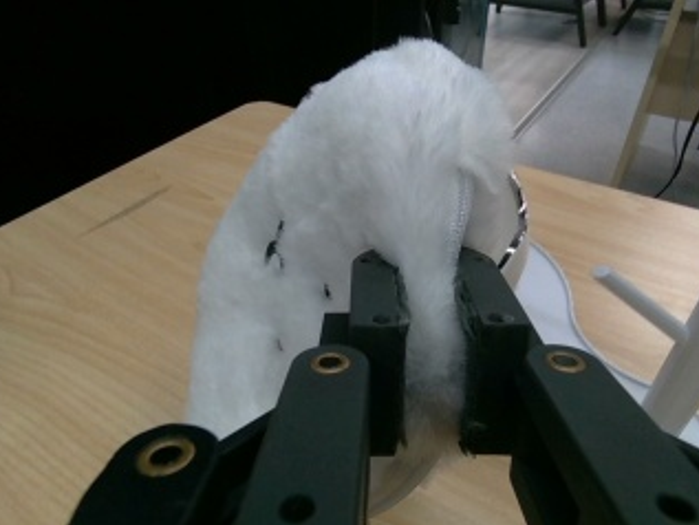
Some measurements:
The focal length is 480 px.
camera to the white fluffy plush near (356, 219) longer than camera to the spot at pixel (109, 426)?
no
In this picture, how far from the camera is the spot at pixel (656, 157)? A rough figure will do.
173 cm
From where the camera stands, is the spot at pixel (625, 490) or the spot at pixel (206, 111) closer?
the spot at pixel (625, 490)
Estimate the camera's range to the spot at pixel (173, 166). A rough figure will do.
49 cm
depth from camera for the spot at pixel (252, 354)
A rough figure will do.
14 cm
does the spot at pixel (380, 204) sit further than 7 cm away from the lens
yes
How much distance lies between the white fluffy plush near (356, 219) and the spot at pixel (252, 354), point to point? A rough figure will do.
6 cm
Compute the norm of the vector from the spot at pixel (173, 166) to the spot at pixel (109, 426). A rough figure will do.
29 cm
